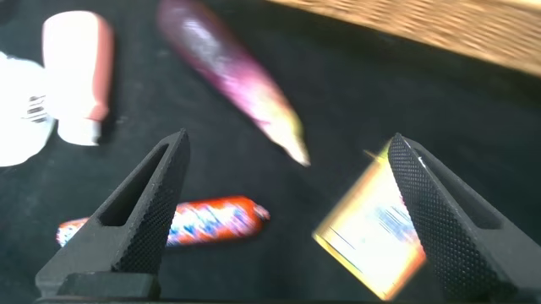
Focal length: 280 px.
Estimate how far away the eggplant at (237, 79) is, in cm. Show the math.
True size ≈ 3.5 cm
Opposite edges: (224, 94), (256, 60)
Apparent size = √((256 − 224)² + (94 − 60)²) = 47 px
Distance from the camera = focal length × true size ÷ apparent size = 280 × 3.5 ÷ 47 = 20.9 cm
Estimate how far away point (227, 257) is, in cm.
22.0
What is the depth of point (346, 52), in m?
0.222
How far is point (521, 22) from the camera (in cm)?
16.9
